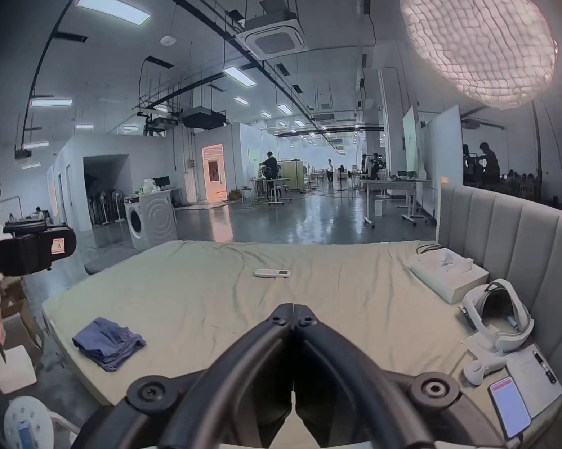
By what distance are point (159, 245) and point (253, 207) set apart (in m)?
4.517

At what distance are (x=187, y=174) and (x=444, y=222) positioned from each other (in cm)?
822.7

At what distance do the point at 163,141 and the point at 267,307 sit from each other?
856.4cm

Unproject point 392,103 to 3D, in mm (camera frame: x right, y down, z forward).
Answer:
(3199, -3522, 4707)

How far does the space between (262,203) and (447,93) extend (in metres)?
7.197

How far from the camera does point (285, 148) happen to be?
7.222 meters

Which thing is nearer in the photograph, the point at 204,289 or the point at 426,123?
the point at 204,289

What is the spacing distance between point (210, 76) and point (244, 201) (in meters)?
4.132

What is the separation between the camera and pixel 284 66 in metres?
6.038

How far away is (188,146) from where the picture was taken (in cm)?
730.9

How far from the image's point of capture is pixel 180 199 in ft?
24.134

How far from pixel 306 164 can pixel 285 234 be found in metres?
4.639

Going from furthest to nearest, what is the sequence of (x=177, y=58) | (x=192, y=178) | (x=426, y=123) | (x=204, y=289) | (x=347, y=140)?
(x=192, y=178) → (x=347, y=140) → (x=177, y=58) → (x=426, y=123) → (x=204, y=289)

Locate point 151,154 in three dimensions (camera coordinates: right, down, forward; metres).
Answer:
(-4.886, -2.564, 6.432)

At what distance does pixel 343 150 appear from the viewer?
668.8cm

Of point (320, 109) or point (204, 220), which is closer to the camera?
point (204, 220)

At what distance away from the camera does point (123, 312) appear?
606mm

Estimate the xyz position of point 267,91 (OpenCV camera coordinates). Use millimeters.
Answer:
(-543, -4946, 6631)

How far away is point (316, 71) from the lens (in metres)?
6.284

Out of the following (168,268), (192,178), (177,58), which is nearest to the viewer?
(168,268)

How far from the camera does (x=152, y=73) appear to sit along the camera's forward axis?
4.889 meters

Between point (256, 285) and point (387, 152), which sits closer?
point (256, 285)

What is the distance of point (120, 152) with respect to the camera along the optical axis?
5327 mm
